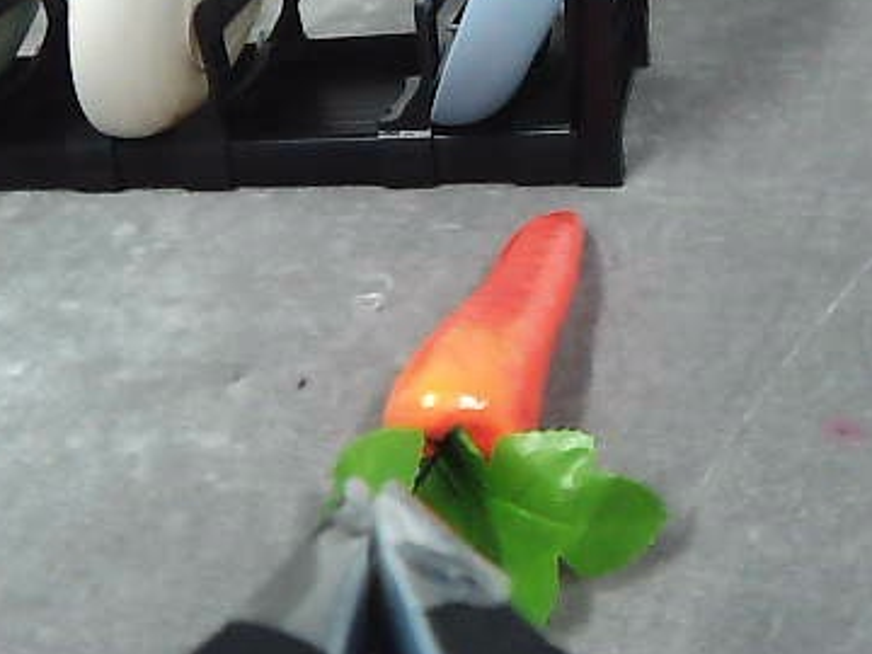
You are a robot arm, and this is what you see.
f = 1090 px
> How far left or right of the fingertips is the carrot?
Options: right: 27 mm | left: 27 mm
right: 27 mm
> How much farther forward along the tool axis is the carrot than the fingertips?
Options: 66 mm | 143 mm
143 mm
